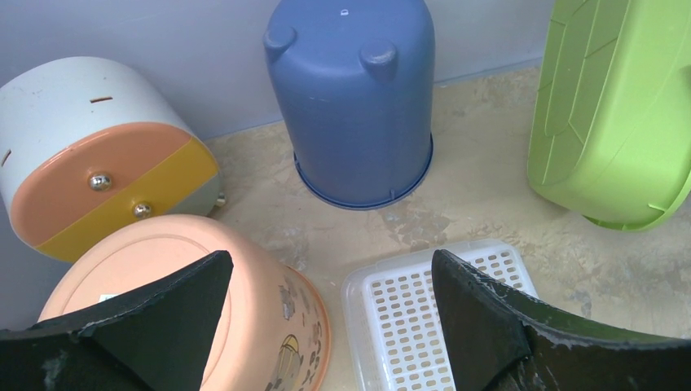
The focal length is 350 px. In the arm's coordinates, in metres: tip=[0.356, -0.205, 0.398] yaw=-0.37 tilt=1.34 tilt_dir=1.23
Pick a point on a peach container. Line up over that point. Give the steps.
Peach container: pixel (272, 340)
Spot straight below the gripper: (372, 346)
Error right in the image ≈ -0.074 m
Error up in the image ≈ -0.016 m
Image right, in the arm's axes = (cos(yaw), sin(yaw)) = (cos(-0.37), sin(-0.37)) = (0.932, -0.362)
Image up, in the arm's axes = (-sin(yaw), cos(yaw)) = (0.362, 0.932)
Move = error right × image right + error up × image up = -0.074 × (0.932, -0.362) + (-0.016) × (0.362, 0.932) = (-0.075, 0.012) m
Goal = tip + move = (0.356, -0.205) + (-0.075, 0.012) = (0.281, -0.193) m
Length of the move = √((-0.075)² + 0.012²) = 0.076 m
Lined up before moving (within 0.02 m)? 0.076 ≥ 0.02, so no
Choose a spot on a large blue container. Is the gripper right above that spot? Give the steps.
Large blue container: pixel (349, 48)
Spot straight below the gripper: (372, 346)
Error right in the image ≈ -0.005 m
Error up in the image ≈ 0.257 m
Image right, in the arm's axes = (cos(yaw), sin(yaw)) = (cos(-0.37), sin(-0.37)) = (0.932, -0.362)
Image up, in the arm's axes = (-sin(yaw), cos(yaw)) = (0.362, 0.932)
Move = error right × image right + error up × image up = -0.005 × (0.932, -0.362) + 0.257 × (0.362, 0.932) = (0.088, 0.241) m
Goal = tip + move = (0.356, -0.205) + (0.088, 0.241) = (0.444, 0.036) m
Length of the move = √(0.088² + 0.241²) = 0.257 m
Lined up (within 0.02 m)? 0.257 ≥ 0.02, so no
